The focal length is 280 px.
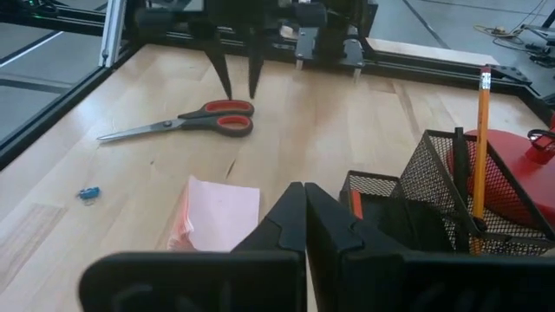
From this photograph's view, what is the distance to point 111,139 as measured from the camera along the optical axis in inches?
13.12

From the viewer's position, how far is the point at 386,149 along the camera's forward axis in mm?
371

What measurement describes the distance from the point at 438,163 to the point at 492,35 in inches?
165.92

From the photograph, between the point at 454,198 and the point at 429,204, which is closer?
the point at 454,198

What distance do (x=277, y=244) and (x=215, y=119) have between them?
0.32m

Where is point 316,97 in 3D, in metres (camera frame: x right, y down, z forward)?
(0.062, -0.092, 0.447)

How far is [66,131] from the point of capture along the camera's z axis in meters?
0.34

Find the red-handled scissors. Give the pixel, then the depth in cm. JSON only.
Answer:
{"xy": [186, 120], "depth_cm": 36.4}

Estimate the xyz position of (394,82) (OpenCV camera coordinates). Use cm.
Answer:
(21.6, -13.3, 51.3)

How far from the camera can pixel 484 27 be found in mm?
3531

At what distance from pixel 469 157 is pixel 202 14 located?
0.898 ft

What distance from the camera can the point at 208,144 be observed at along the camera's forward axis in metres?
0.34

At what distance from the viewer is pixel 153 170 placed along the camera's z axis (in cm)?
30.5

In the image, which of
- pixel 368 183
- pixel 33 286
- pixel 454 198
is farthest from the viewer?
pixel 368 183

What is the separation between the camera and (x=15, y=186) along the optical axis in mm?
272

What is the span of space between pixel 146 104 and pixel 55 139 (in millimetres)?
114

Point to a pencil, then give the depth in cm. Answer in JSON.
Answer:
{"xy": [481, 139], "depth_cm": 22.6}

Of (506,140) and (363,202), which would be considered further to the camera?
(506,140)

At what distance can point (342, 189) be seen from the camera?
0.943 ft
